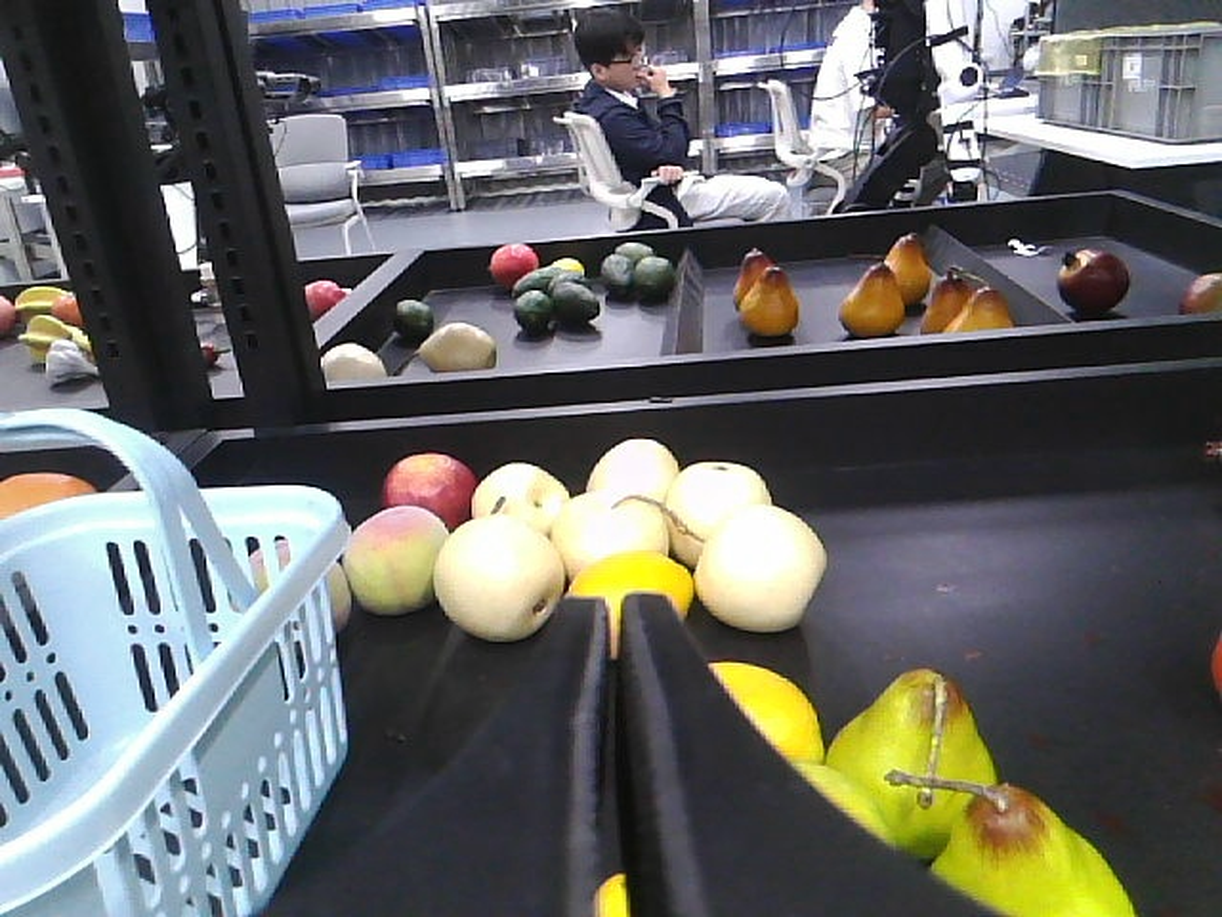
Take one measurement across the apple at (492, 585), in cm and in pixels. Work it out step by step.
Actual span ≈ 7.8 cm
Endpoints: (463, 627), (534, 528)
Apparent span = √((534 − 463)² + (627 − 528)²) = 122 px
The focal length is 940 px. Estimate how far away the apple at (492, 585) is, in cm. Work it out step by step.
Distance from the camera = focal length × actual span ÷ apparent span = 940 × 7.8 ÷ 122 = 60.1 cm
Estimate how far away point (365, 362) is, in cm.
104.2
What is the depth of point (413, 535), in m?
0.664
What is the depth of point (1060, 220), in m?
1.519
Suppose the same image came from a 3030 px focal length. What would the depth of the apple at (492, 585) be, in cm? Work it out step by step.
Distance from the camera = focal length × actual span ÷ apparent span = 3030 × 7.8 ÷ 122 = 193.7 cm
